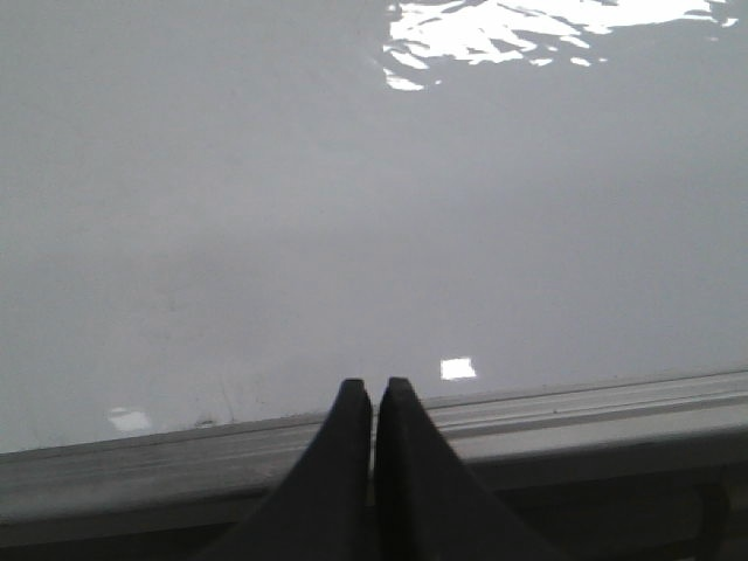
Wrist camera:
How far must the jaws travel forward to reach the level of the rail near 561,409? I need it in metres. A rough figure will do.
Roughly 0.04 m.

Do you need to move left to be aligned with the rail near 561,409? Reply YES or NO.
NO

